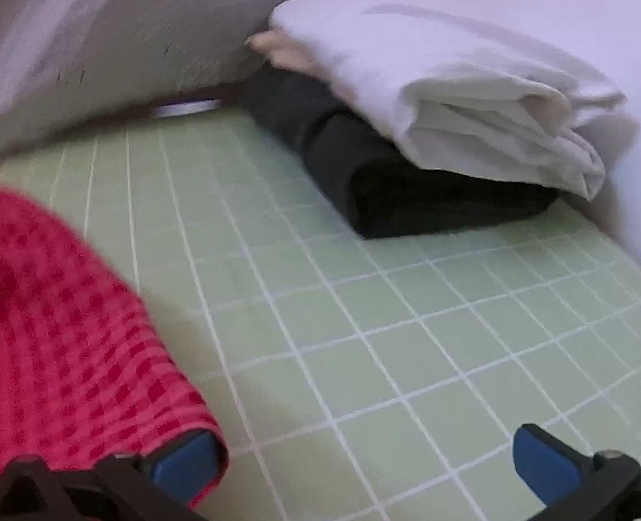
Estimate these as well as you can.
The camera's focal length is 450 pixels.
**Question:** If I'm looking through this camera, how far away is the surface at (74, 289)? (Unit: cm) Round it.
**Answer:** ~24cm.

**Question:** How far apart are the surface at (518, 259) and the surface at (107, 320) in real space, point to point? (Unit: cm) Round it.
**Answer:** ~29cm.

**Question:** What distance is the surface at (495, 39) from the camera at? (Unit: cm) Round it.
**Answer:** ~31cm.

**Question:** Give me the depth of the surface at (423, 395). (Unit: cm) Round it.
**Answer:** ~22cm.

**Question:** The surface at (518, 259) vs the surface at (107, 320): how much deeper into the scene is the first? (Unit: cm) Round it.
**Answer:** ~9cm.

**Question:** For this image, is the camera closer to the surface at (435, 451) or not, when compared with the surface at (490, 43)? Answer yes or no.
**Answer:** Yes.

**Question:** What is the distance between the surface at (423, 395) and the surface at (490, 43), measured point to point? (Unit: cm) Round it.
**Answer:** ~26cm.

